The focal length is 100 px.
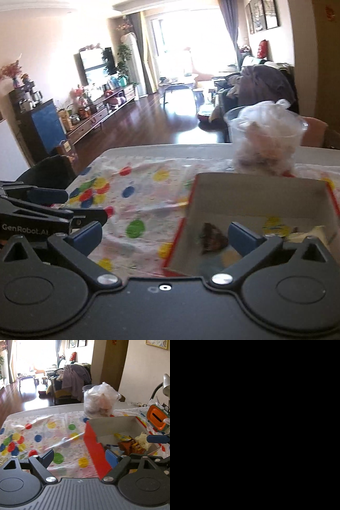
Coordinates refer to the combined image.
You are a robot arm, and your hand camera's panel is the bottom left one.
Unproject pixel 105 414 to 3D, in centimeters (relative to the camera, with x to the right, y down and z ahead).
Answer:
(12.7, -6.3, 58.1)

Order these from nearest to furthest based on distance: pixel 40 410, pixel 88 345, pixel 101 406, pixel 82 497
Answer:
pixel 82 497
pixel 101 406
pixel 40 410
pixel 88 345

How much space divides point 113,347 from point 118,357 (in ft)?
0.952

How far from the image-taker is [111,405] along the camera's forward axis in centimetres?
53.3

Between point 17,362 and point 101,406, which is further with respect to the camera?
point 17,362

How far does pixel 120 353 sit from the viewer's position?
1880mm

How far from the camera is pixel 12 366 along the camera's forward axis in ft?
9.635

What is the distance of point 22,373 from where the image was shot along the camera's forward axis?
2564mm

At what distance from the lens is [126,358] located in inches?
39.64

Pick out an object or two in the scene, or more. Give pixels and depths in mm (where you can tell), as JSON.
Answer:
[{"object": "clear tub", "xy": [98, 405]}, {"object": "red-sided cardboard box", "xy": [94, 444], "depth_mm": 334}, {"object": "spotted plastic cloth", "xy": [44, 436], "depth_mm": 424}, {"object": "white table", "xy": [31, 411], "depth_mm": 564}, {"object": "orange holder", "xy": [157, 418], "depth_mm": 555}]

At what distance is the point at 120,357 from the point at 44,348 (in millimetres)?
3316

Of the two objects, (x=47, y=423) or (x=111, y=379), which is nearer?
(x=47, y=423)

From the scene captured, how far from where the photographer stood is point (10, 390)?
274.0 cm

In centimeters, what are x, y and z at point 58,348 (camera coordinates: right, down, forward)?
(-110.8, -342.5, 326.3)

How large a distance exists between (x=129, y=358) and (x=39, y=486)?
144.2 cm

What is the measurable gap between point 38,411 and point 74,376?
1450mm

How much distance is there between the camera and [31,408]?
1947 mm

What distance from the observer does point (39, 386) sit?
10.186ft
